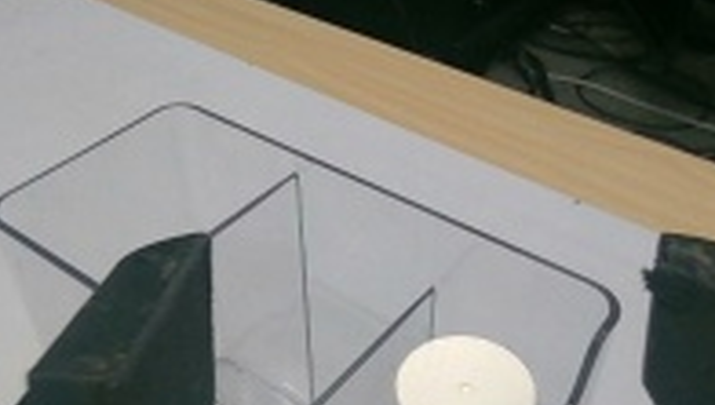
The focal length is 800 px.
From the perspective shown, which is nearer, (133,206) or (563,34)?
(133,206)

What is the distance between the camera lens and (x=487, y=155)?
1.342 feet

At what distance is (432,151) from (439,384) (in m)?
0.23

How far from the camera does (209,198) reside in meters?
0.23

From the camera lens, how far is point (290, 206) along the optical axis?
0.20 metres

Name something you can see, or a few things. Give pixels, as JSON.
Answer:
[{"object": "clear organizer", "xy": [140, 173]}]

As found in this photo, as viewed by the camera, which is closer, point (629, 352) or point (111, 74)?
point (629, 352)

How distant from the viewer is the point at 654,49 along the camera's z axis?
5.676 ft

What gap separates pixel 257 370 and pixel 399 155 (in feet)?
0.49

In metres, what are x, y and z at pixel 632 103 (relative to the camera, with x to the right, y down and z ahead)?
(0.567, -0.202, 1.642)

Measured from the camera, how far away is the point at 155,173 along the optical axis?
0.21 m

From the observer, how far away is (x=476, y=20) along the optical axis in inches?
64.68

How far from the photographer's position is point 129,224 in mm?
212

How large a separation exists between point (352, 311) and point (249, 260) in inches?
1.25

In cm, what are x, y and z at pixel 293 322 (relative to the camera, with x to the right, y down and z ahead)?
(-1.9, 3.6, 23.5)

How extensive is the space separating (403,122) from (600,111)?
1277 mm

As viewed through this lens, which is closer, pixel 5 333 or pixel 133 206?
pixel 133 206

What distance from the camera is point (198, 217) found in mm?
232
